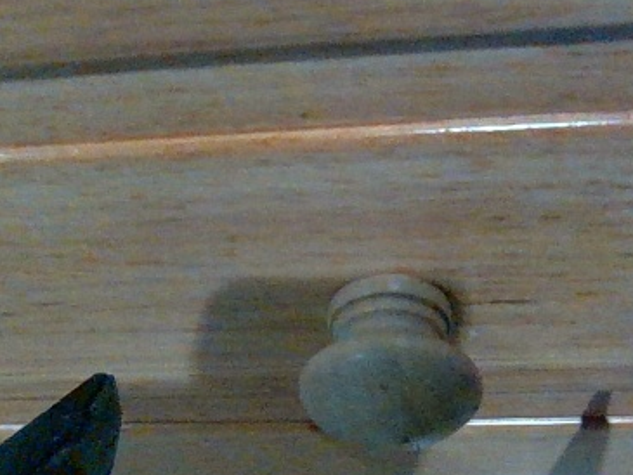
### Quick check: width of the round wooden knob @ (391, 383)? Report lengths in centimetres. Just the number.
2.1

